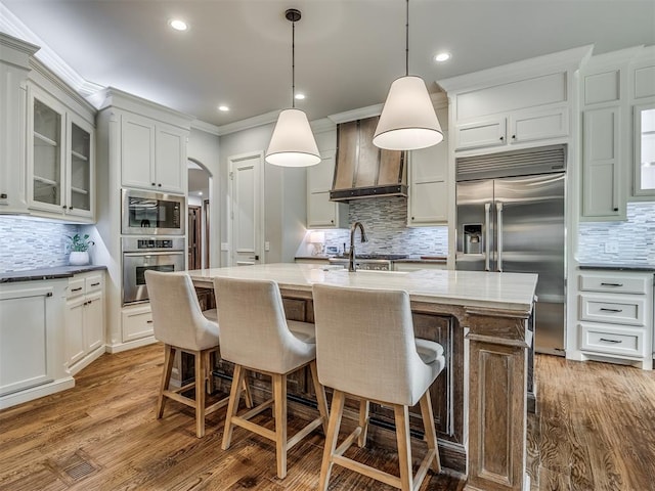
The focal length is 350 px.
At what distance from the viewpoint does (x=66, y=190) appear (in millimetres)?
3189

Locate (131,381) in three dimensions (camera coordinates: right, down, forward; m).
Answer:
(-1.59, 1.10, 2.85)

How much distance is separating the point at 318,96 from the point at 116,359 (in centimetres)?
355

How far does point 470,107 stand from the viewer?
3719 mm

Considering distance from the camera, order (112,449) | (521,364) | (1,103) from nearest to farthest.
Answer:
(521,364), (112,449), (1,103)

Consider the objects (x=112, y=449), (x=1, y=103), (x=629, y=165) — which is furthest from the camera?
(x=629, y=165)

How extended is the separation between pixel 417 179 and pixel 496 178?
0.94 m

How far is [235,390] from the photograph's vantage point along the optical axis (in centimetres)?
188

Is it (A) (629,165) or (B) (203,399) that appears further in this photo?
(A) (629,165)

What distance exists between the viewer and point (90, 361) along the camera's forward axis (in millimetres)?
3252

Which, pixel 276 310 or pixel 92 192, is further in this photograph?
pixel 92 192

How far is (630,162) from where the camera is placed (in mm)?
3225

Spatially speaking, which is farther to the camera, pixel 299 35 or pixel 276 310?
pixel 299 35

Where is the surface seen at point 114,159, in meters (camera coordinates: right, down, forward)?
(-2.18, -0.88, 3.57)

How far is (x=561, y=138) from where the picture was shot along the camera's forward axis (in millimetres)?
3289

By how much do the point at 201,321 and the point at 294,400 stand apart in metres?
0.77

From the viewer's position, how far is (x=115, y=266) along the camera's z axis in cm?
358

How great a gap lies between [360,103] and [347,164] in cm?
77

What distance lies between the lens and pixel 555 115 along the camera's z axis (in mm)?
3318

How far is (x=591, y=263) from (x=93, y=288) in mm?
4828

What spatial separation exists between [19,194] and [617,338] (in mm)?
5084

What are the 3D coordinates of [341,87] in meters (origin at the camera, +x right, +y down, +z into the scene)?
(0.15, -1.77, 3.91)

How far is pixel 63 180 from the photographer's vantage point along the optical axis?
317 cm
